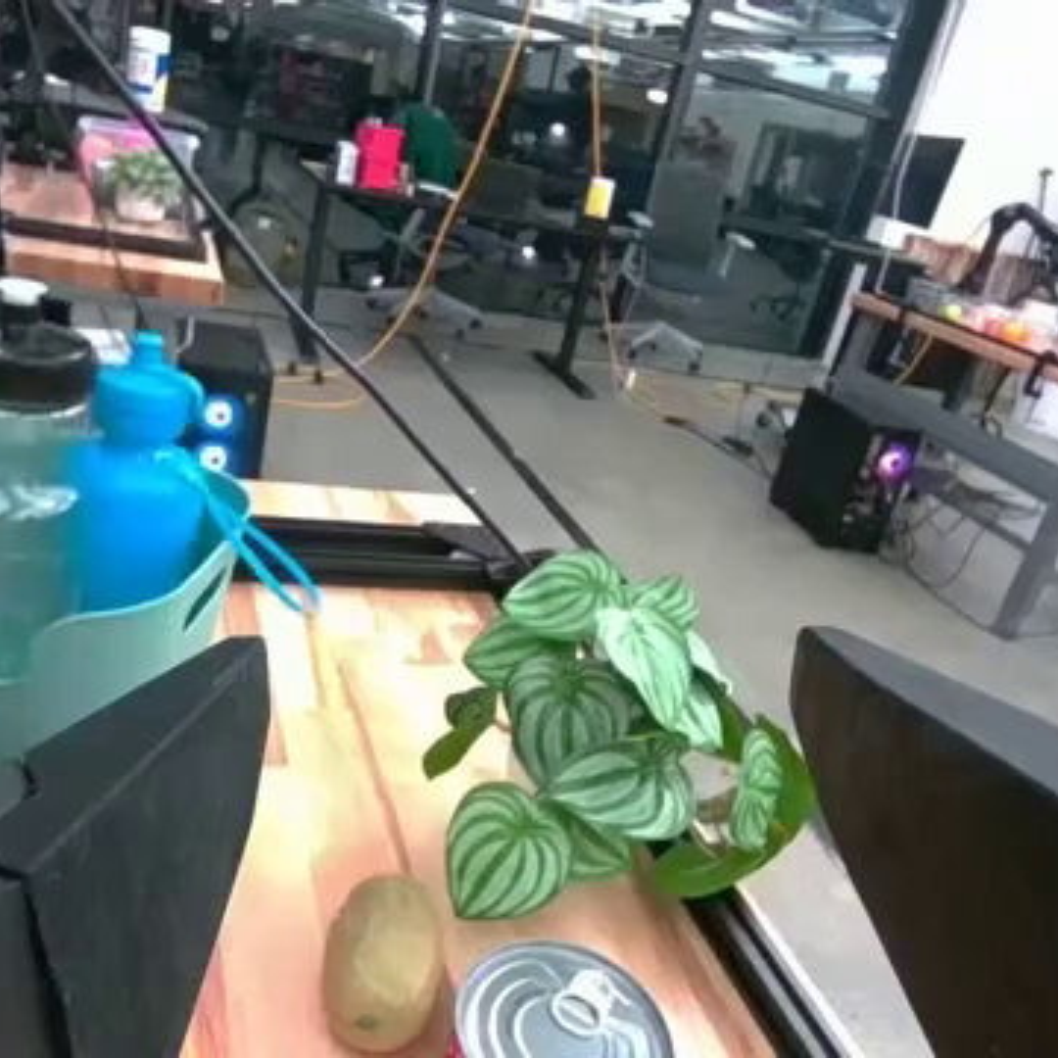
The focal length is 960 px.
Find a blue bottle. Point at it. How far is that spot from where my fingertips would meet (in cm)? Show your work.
Where the fingertips would meet: pixel (554, 692), depth ≈ 10.9 cm
Blue bottle: pixel (145, 501), depth ≈ 47.2 cm
Ahead = object depth - fingertip depth = 47.2 - 10.9 = 36.3 cm
Right of the fingertips ≈ -16.7 cm
Down from the fingertips ≈ -3.3 cm
Straight-line distance = √(ahead² + right² + down²) = √(36.3² + (-16.7)² + (-3.3)²) = 40.1 cm
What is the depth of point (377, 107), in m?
4.387
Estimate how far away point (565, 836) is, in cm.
41.4
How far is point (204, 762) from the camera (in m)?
0.085
